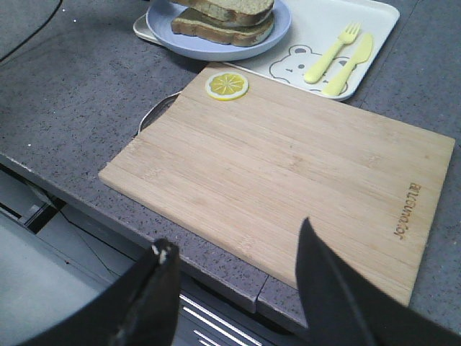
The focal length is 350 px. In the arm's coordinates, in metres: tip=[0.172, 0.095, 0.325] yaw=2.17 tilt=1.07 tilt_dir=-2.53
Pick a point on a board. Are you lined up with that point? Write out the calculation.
Board: at (289, 166)
Spot straight below the gripper: below the picture
Offset right in the picture ≈ 0.054 m
Offset up in the picture ≈ 0.201 m
Picture right, in the arm's axes = (cos(yaw), sin(yaw)) = (cos(2.17), sin(2.17)) = (-0.564, 0.826)
Picture up, in the arm's axes = (-sin(yaw), cos(yaw)) = (-0.826, -0.564)
Move = offset right × picture right + offset up × picture up = 0.054 × (-0.564, 0.826) + 0.201 × (-0.826, -0.564) = (-0.196, -0.069) m
New position = tip + move = (0.172, 0.095) + (-0.196, -0.069) = (-0.024, 0.026) m
Distance to move = √((-0.196)² + (-0.069)²) = 0.208 m
Lined up (within 0.02 m)? 0.208 ≥ 0.02, so no
